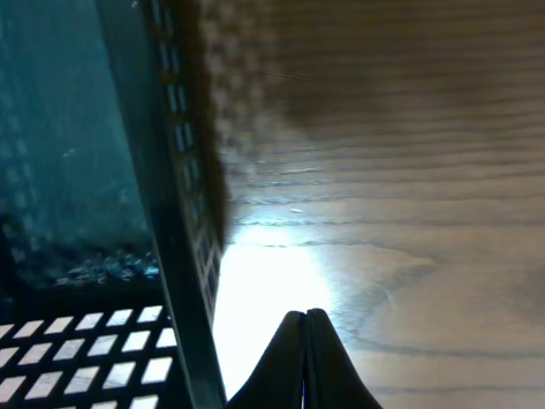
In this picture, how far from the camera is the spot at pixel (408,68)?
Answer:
14.5 cm
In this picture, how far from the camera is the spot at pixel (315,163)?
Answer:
15.7 cm
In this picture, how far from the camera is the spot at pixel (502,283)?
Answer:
16.9 cm
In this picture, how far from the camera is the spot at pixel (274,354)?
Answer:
7.3 cm
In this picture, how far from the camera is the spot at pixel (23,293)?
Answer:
17.9 cm
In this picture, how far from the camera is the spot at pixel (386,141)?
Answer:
15.3 cm
